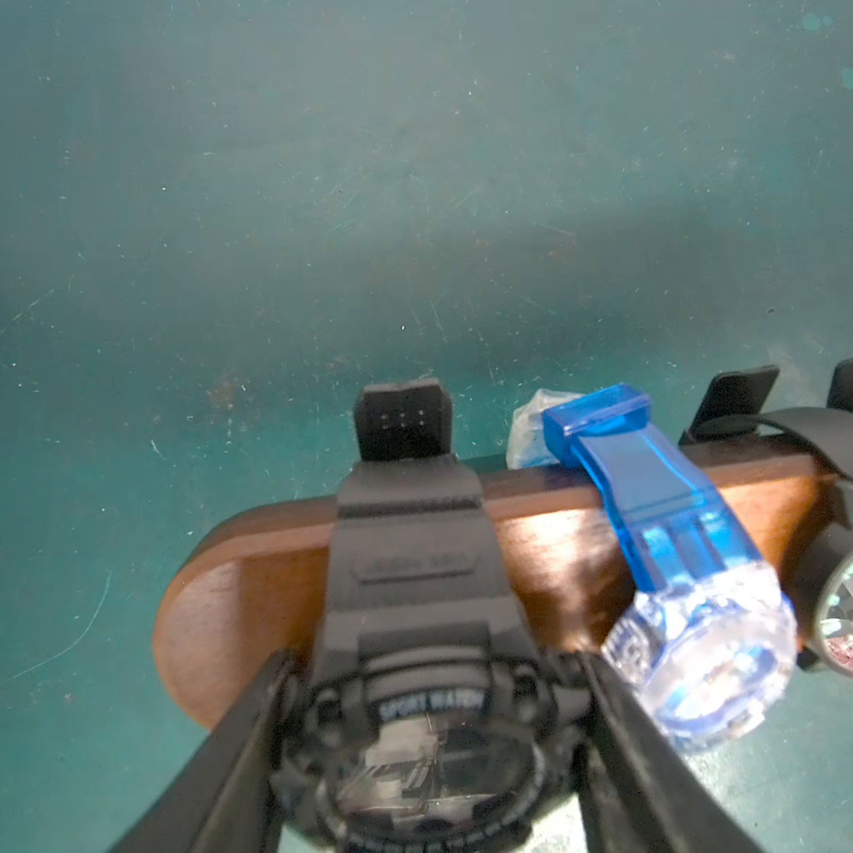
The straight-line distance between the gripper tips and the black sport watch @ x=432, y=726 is 2.7cm.
